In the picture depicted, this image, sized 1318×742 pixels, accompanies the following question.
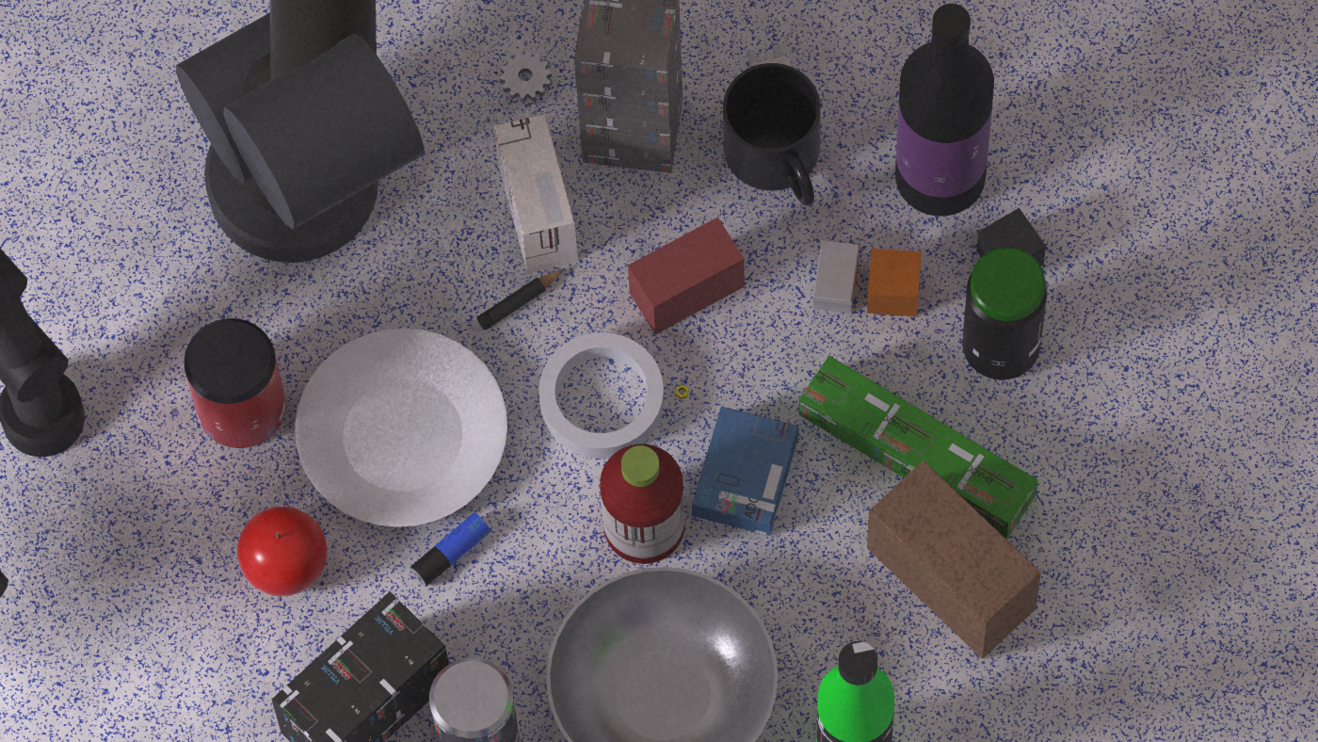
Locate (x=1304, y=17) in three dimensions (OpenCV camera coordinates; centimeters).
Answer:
(54.6, -29.9, 452.7)

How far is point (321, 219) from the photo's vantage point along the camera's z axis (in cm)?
443.8

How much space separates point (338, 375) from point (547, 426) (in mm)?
178

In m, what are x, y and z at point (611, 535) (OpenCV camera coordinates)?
(-0.038, 0.133, 4.331)

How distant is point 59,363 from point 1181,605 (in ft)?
3.036

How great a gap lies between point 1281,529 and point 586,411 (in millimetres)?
578

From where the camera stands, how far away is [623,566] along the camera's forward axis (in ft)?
14.298

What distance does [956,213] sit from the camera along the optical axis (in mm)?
4467

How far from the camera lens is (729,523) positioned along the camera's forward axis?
4.363 metres

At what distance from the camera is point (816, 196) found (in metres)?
4.475

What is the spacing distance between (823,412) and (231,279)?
51.2 centimetres

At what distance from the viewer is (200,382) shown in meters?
4.306

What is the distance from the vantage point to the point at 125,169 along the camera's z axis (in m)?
4.497

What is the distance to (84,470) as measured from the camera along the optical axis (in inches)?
173.16

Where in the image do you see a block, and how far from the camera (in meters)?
(893, 282), 4.401 meters
